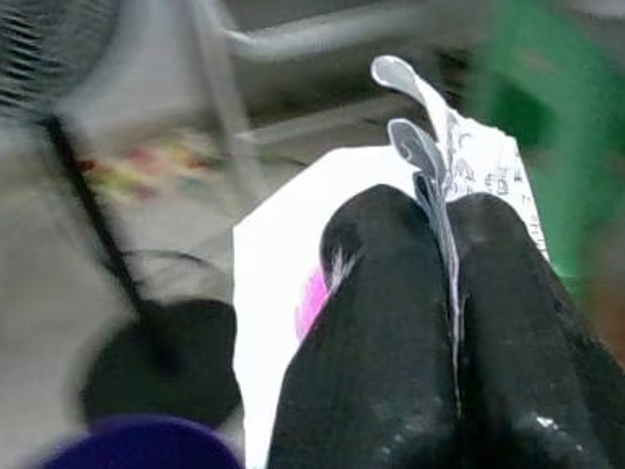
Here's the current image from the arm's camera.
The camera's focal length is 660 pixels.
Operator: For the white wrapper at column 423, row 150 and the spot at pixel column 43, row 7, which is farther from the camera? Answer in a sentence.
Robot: Comparing the spot at pixel column 43, row 7 and the white wrapper at column 423, row 150, the more distant object is the spot at pixel column 43, row 7.
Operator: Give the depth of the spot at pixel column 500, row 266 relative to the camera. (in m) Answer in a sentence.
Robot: The distance from the camera to the spot at pixel column 500, row 266 is 0.071 m.
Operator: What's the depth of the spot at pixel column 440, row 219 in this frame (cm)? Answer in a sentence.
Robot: Relative to the camera, the spot at pixel column 440, row 219 sits at a depth of 8.7 cm.
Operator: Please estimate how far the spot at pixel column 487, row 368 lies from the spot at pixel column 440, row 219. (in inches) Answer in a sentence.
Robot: The spot at pixel column 440, row 219 lies at a distance from the spot at pixel column 487, row 368 of about 1.2 in.
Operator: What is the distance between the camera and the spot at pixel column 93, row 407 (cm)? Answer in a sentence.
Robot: The range from the camera to the spot at pixel column 93, row 407 is 100.8 cm.
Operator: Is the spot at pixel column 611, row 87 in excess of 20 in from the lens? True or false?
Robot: True
